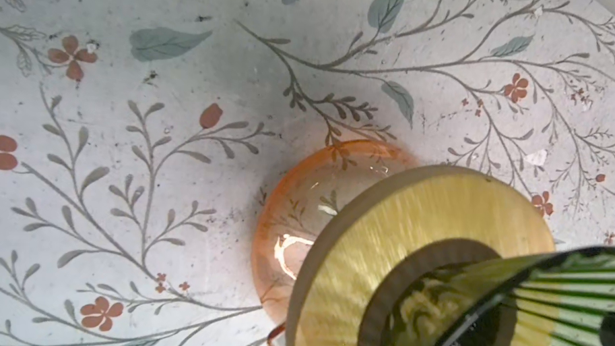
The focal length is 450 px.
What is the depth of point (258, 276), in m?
0.23
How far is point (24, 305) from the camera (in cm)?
19.3
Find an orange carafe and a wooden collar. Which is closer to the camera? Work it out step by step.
Orange carafe: pixel (295, 212), depth ≈ 21.5 cm
Wooden collar: pixel (337, 282), depth ≈ 13.3 cm
Depths: 13.3 < 21.5
Closer: wooden collar
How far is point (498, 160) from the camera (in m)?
0.27
